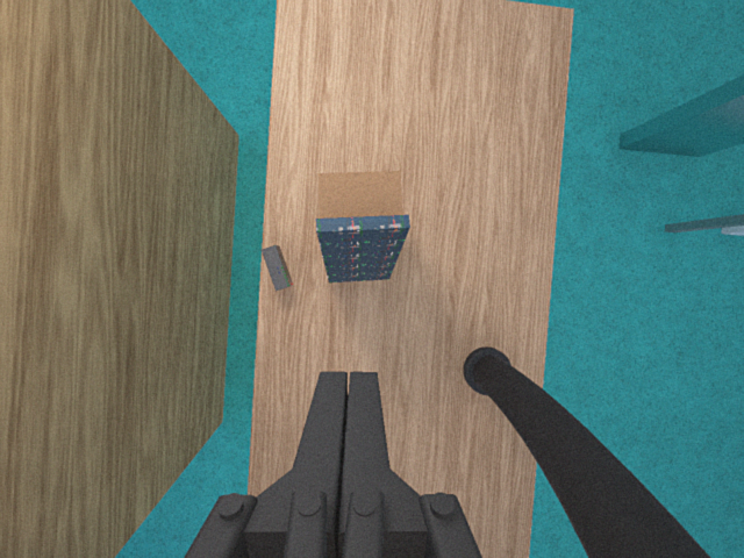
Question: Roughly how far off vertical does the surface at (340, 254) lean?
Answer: 17°

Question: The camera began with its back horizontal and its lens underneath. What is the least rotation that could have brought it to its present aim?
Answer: 5°

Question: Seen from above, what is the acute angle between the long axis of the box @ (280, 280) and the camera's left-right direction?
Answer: 71°

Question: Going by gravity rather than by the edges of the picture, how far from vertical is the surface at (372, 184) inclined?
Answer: 90°

